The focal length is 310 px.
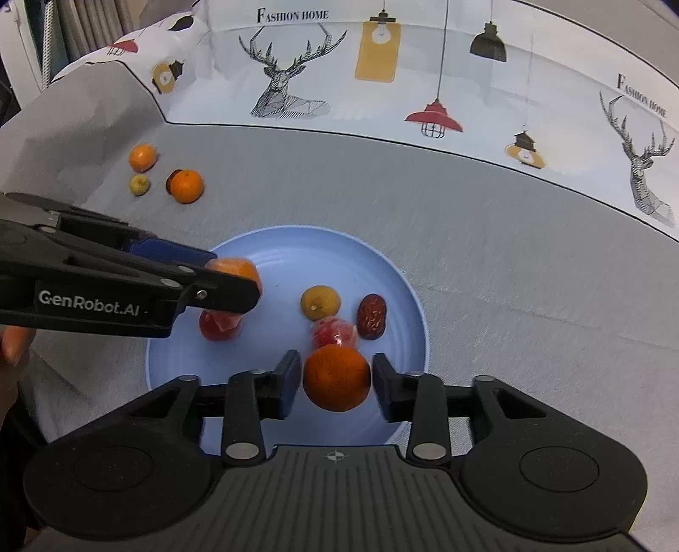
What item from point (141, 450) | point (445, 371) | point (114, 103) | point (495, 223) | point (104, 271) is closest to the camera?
point (141, 450)

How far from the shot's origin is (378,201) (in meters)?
0.31

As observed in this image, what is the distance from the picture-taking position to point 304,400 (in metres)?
0.20

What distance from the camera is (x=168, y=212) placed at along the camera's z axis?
31.7cm

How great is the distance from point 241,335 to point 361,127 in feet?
1.04

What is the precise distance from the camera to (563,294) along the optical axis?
24.3 centimetres

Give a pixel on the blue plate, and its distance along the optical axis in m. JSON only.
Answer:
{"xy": [391, 290], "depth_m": 0.235}

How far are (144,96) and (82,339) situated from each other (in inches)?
14.80

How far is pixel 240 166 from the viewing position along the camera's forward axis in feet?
1.17

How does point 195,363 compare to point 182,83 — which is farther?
point 182,83

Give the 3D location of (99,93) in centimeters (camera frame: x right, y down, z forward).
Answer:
(-33.8, -27.1, 29.8)

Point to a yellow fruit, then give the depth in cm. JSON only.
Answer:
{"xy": [321, 302], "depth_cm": 22.4}

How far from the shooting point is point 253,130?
0.40 m

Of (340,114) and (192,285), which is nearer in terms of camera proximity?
(192,285)

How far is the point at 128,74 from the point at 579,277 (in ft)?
2.13

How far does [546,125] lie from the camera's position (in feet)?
1.16

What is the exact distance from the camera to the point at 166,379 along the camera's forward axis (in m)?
0.20

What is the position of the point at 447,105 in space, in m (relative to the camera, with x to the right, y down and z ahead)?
(0.161, -0.257, 0.388)

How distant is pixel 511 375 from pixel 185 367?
0.24m
